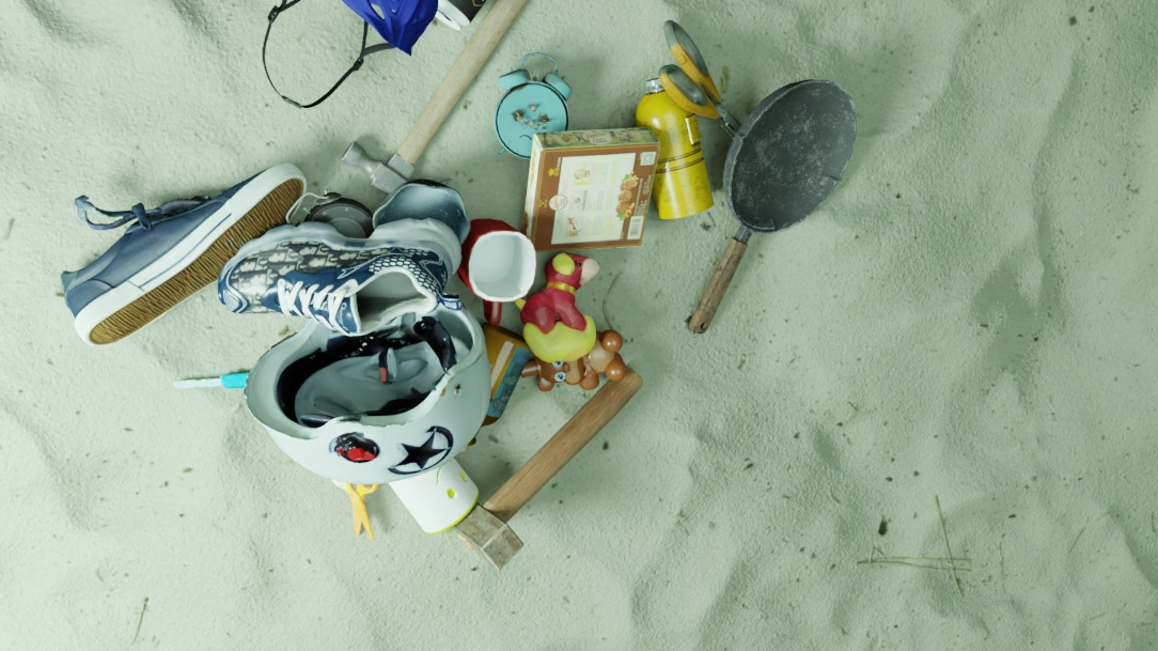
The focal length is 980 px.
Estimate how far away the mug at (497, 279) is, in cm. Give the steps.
Endpoints: (495, 219), (495, 326)
True span ≈ 12.5 cm
Span in pixels = 326 − 219 = 107 px
Depth = focal length × true span / span in pixels = 980 × 12.5 / 107 = 114.5 cm
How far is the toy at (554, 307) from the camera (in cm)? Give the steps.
Endpoints: (558, 253), (558, 362)
True span ≈ 13.1 cm
Span in pixels = 362 − 253 = 109 px
Depth = focal length × true span / span in pixels = 980 × 13.1 / 109 = 117.8 cm
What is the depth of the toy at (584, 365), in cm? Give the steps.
Endpoints: (521, 376), (623, 341)
True span ≈ 13.4 cm
Span in pixels = √((623 − 521)² + (376 − 341)²) = 108 px
Depth = focal length × true span / span in pixels = 980 × 13.4 / 108 = 121.6 cm
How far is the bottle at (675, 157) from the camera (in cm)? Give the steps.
Endpoints: (656, 78), (688, 216)
True span ≈ 17.1 cm
Span in pixels = √((688 − 656)² + (216 − 78)²) = 142 px
Depth = focal length × true span / span in pixels = 980 × 17.1 / 142 = 118.0 cm
